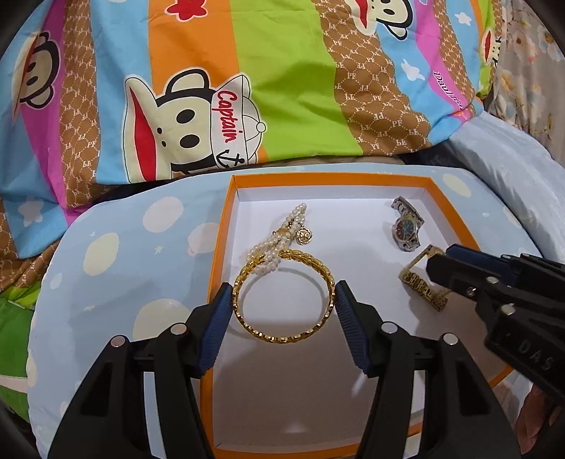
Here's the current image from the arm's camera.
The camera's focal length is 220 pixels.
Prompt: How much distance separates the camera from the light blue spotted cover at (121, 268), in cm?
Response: 15.8

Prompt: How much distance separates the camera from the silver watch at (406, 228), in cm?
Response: 16.9

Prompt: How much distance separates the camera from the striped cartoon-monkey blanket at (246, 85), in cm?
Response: 26.5

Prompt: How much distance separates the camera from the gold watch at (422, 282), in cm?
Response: 14.1

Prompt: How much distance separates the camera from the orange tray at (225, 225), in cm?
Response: 16.0

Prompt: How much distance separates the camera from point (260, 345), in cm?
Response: 12.3

